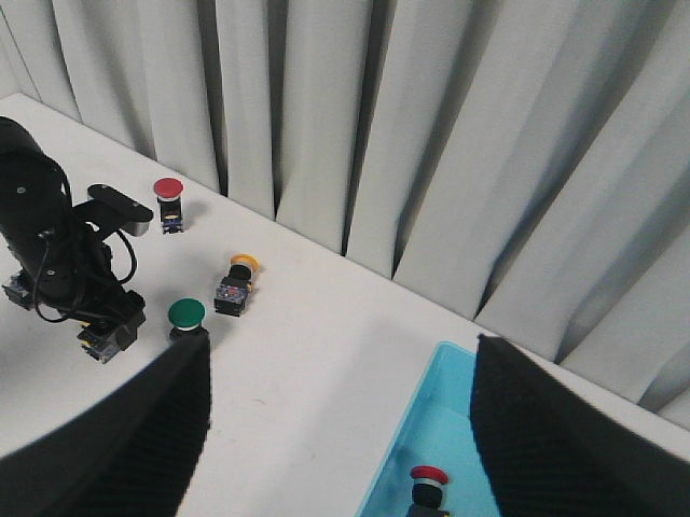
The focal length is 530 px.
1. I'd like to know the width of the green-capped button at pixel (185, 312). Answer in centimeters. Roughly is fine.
4
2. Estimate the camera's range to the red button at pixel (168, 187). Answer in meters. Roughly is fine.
0.72
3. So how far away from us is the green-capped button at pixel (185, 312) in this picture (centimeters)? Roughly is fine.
59
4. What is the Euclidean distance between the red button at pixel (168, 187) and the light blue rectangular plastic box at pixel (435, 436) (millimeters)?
464
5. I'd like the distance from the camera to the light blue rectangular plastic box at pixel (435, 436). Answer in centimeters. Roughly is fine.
60
